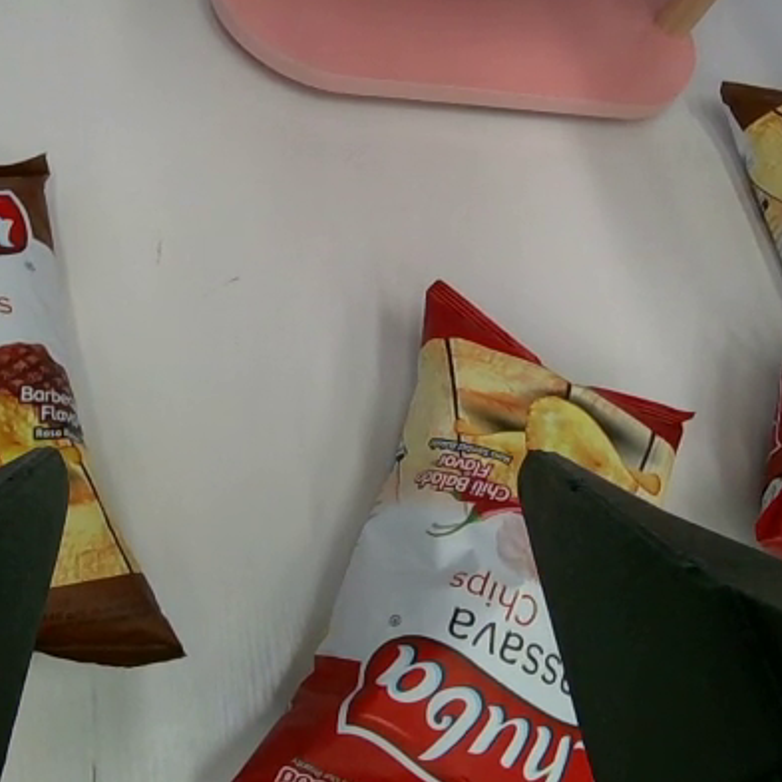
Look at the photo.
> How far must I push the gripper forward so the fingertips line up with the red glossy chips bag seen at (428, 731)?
11 millimetres
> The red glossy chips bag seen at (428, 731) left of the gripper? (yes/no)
no
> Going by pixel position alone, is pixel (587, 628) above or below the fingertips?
below
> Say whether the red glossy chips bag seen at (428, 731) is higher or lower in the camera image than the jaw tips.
lower
